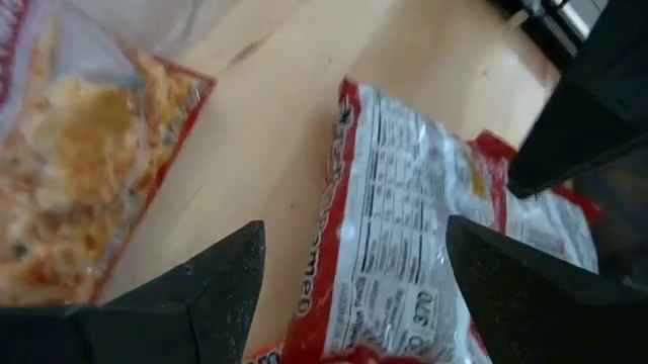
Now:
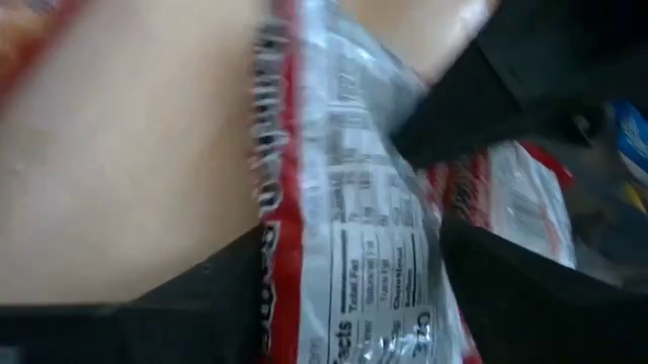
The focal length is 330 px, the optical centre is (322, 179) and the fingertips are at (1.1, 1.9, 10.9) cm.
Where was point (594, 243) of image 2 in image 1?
[636, 273]
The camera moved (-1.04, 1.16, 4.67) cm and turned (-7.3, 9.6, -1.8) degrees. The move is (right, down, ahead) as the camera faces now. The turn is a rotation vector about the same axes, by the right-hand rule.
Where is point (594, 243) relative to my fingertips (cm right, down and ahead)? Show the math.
In image 1: (636, 273)
Lens distortion: small
Corrected for the turn = (636, 273) rotated by (7.3, -9.6, 1.8) degrees = (536, 228)
Parallax in x = 536 - 594 = -58 px
Pixels from centre = 536 - 322 = 214 px
Depth = (focal length · move right - pixels from centre · move ahead) / parallax = (330 · (-1.04) - 214 · 4.67) / (-58) = (-343.2 - 999.38) / (-58) = -1342.58 / (-58) = 23.1 cm
Right of the camera ≈ 19.3 cm
Down from the camera ≈ 4.5 cm
From the fingertips = (right, down, depth) - fingertips = (19.3, 4.5, 23.1) - (1.1, 1.9, 10.9) = (18.2, 2.6, 12.2) cm
Between the fingers? no
